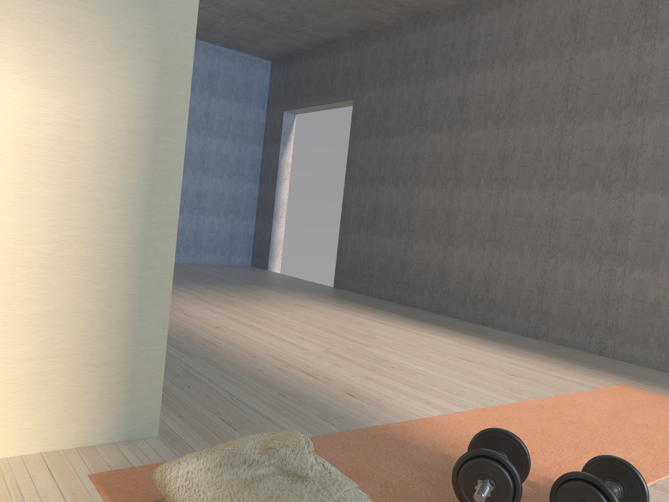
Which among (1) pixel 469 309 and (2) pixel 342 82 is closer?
(1) pixel 469 309

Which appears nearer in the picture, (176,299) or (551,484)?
(551,484)

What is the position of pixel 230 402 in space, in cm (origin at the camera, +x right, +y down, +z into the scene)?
(-39, 57, 217)

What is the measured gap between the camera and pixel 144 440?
174 cm

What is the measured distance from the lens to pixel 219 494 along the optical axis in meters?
1.13

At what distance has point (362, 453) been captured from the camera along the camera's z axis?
181 cm

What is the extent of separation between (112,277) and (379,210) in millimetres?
4368

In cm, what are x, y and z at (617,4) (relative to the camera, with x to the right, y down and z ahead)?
(195, -170, 400)

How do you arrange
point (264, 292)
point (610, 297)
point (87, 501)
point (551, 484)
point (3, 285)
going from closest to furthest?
1. point (87, 501)
2. point (3, 285)
3. point (551, 484)
4. point (610, 297)
5. point (264, 292)

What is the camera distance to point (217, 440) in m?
1.80

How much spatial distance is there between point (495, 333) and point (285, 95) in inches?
172

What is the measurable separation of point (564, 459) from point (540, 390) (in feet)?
3.03

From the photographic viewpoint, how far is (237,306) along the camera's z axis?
174 inches

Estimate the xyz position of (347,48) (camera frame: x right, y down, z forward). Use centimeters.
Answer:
(15, -225, 643)

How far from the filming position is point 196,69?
7161 mm

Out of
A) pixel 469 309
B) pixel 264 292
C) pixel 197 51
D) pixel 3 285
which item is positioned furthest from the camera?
pixel 197 51

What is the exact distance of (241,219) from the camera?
7.74 m

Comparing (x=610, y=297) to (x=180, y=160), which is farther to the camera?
(x=610, y=297)

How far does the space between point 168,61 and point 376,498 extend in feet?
4.43

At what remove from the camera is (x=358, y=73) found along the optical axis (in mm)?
6259

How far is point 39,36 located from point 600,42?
3813 mm

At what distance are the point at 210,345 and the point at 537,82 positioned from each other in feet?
10.5

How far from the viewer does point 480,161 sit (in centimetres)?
487
